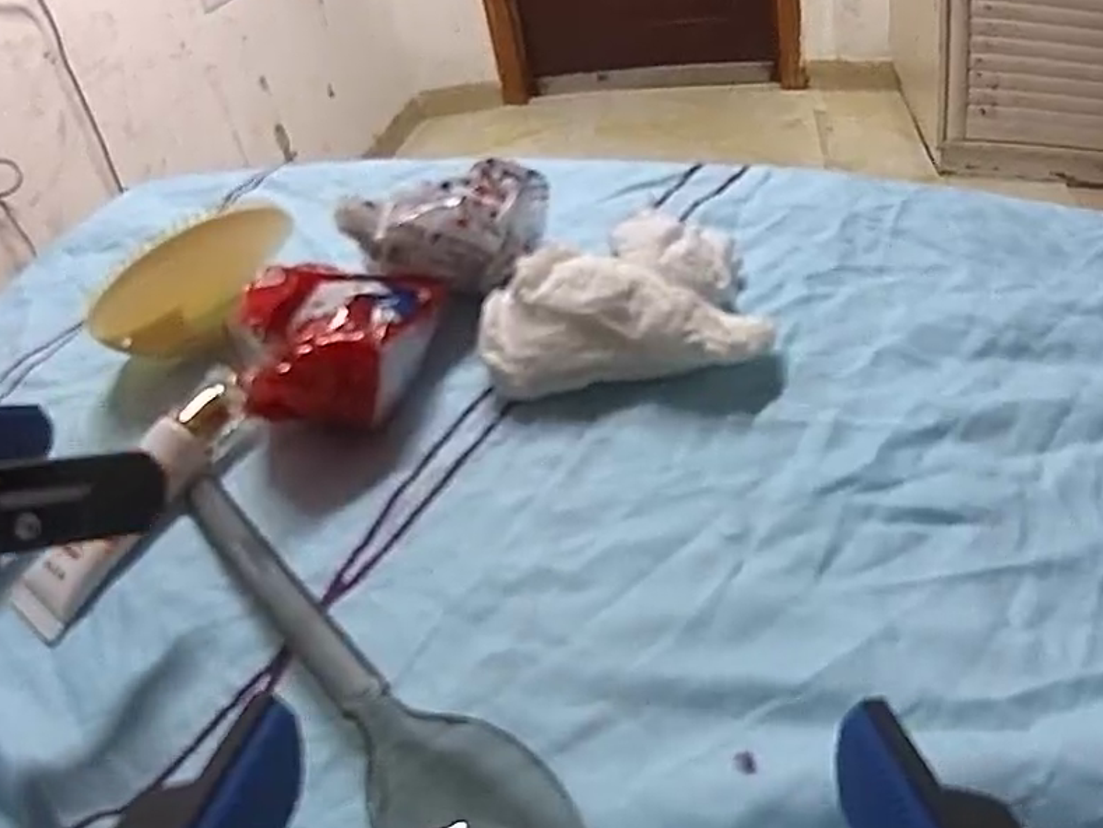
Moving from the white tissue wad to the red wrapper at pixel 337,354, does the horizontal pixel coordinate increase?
No

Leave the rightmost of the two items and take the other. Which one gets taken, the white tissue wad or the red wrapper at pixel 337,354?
The red wrapper

